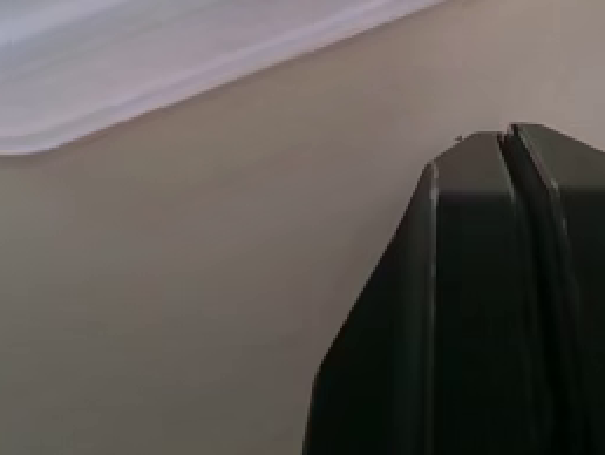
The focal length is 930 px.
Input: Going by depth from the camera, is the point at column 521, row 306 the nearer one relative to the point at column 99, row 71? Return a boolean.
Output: true
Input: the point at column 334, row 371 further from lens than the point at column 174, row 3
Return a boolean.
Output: false
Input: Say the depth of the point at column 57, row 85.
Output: 10.2 cm
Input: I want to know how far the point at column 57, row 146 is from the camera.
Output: 11.1 cm
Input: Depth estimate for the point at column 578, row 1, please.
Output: 10.8 cm
